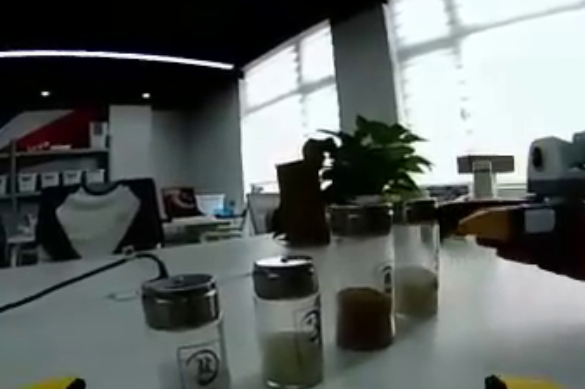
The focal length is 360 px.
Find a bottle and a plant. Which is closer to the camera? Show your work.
Bottle: pixel (286, 284), depth ≈ 22.7 cm
Plant: pixel (374, 159), depth ≈ 99.0 cm
Depths: 22.7 < 99.0
Answer: bottle
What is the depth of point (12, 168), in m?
3.631
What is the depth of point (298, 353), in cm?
22.8
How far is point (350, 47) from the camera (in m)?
2.967
